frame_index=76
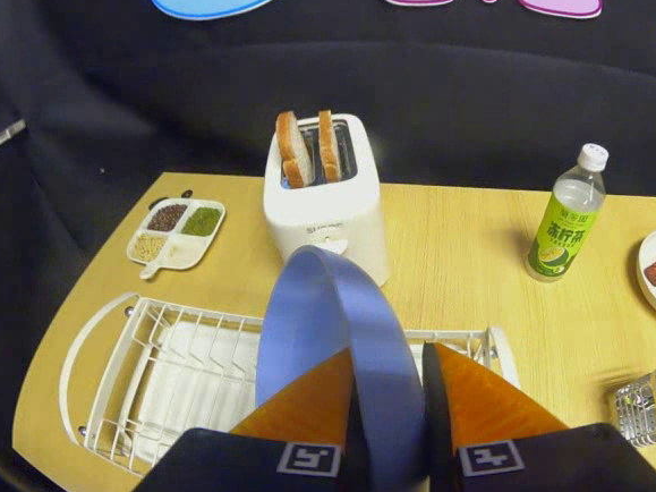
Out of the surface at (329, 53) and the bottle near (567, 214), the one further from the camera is the surface at (329, 53).
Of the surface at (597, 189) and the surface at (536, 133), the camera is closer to the surface at (597, 189).
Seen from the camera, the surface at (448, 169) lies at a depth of 627 millimetres.
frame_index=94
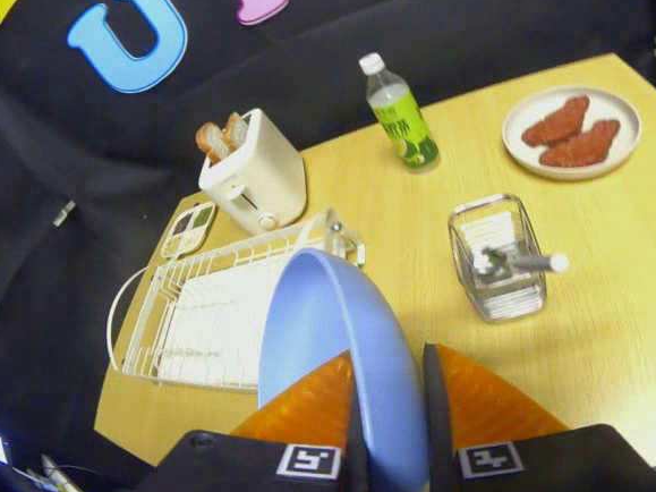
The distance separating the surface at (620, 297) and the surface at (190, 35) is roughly 876 millimetres.
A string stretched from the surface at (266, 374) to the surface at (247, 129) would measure 503 millimetres.
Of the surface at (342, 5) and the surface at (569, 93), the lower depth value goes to the surface at (569, 93).
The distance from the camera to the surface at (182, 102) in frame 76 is 574 millimetres.
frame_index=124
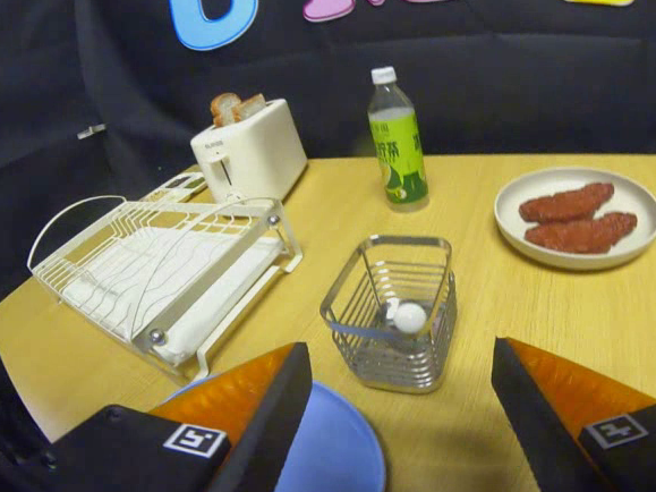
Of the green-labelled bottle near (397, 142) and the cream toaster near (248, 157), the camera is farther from the cream toaster.
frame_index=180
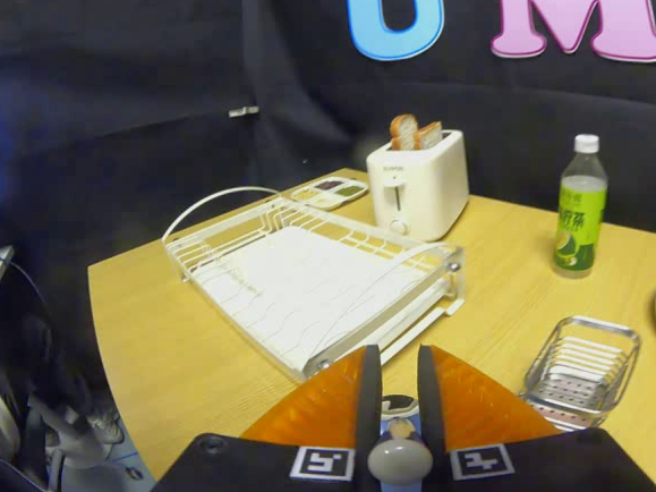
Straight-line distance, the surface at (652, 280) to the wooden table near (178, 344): 647 millimetres.
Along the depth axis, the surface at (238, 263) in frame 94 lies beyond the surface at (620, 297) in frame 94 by 371 millimetres.
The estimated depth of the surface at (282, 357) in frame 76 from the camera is 255 millimetres.
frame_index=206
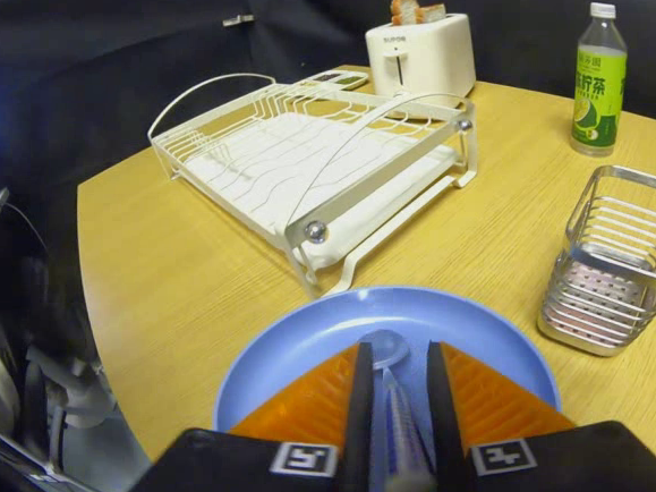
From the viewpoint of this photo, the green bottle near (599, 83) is 285 millimetres away.
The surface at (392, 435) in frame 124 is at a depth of 230 millimetres.
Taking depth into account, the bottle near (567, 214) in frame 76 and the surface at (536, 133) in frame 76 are 296 millimetres apart.
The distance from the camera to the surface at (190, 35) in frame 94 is 621 millimetres.
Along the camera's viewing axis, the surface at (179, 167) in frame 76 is 711 millimetres out.
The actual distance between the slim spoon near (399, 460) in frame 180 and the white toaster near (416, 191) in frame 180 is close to 502 millimetres.
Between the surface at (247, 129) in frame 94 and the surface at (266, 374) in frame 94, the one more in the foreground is the surface at (266, 374) in frame 94.
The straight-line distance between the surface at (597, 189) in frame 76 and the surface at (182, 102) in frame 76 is 643 millimetres.
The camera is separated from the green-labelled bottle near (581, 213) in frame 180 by 370 millimetres.
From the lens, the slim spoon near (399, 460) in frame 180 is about 70 millimetres away.
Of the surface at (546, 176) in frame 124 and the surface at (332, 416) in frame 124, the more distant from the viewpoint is the surface at (546, 176) in frame 124.
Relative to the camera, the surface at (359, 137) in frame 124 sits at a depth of 758 millimetres.
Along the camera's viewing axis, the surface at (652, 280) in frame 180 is 354 millimetres out.
